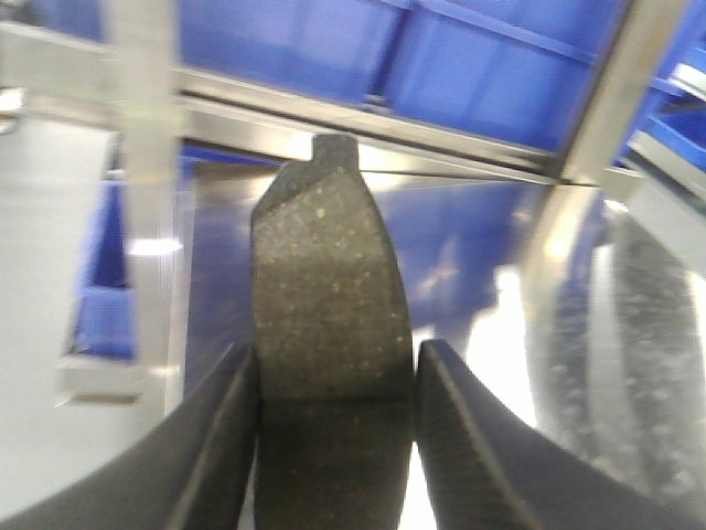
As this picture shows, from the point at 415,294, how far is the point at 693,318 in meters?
0.31

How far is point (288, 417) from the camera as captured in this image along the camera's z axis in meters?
0.11

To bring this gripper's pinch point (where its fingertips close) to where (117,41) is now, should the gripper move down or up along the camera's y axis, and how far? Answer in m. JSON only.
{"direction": "up", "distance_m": 0.238}

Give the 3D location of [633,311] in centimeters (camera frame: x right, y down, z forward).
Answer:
(31.1, 7.5, 57.9)

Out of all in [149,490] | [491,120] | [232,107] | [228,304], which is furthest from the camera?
[491,120]

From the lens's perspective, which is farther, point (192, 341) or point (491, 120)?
point (491, 120)

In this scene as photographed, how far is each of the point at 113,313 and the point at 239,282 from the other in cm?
43.6

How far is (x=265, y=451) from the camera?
11.7 cm

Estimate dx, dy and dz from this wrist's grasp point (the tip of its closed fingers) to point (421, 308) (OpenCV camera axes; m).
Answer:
(0.079, 0.035, 0.400)

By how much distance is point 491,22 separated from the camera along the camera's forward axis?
2.425 feet

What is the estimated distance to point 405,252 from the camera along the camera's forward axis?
23.50 inches

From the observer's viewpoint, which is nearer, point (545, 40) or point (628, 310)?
point (628, 310)

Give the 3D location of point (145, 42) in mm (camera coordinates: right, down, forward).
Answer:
(-206, -211, 583)

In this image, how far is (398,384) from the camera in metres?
0.11

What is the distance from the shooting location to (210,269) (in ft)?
1.69

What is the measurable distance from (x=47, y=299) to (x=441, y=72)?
136.5 cm

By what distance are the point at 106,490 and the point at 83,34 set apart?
0.75m

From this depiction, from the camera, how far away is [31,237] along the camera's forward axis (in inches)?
65.78

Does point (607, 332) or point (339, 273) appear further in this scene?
point (607, 332)

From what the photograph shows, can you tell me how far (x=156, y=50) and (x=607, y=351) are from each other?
55.2cm

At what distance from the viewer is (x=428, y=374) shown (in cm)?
10.5

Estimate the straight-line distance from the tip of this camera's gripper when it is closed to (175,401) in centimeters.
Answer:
32.2

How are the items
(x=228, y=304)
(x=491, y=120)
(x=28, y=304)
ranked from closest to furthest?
(x=228, y=304) < (x=491, y=120) < (x=28, y=304)

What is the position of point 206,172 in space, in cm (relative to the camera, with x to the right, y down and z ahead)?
(-16.1, -8.3, 66.2)

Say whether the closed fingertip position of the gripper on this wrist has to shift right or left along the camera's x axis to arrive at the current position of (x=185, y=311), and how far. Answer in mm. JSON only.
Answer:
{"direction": "left", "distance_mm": 131}

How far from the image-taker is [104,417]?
3.983ft

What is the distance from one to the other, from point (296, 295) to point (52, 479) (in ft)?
4.48
